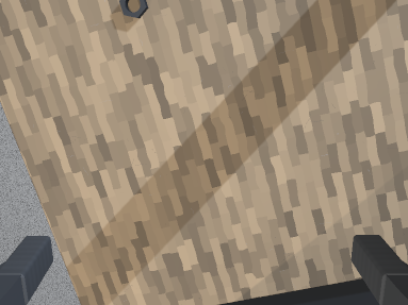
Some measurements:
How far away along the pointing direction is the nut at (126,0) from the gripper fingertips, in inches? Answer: About 11.9 in.
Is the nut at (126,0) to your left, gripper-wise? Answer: Yes.
